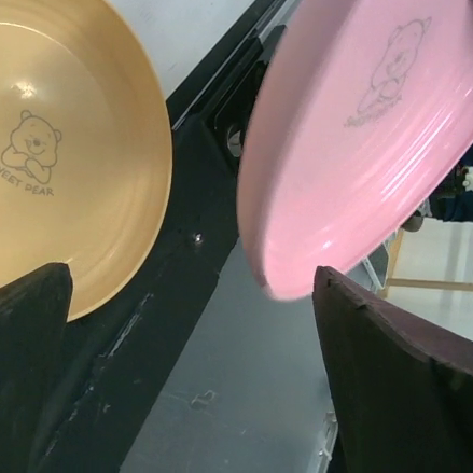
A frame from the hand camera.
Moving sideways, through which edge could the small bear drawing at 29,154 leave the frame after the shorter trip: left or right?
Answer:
left
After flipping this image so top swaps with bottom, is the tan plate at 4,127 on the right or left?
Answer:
left
